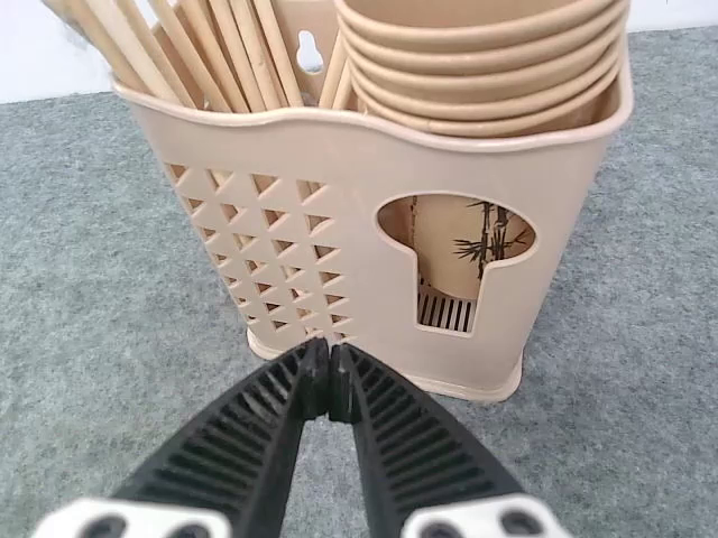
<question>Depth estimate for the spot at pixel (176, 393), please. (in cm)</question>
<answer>I'd estimate 25.9 cm.</answer>
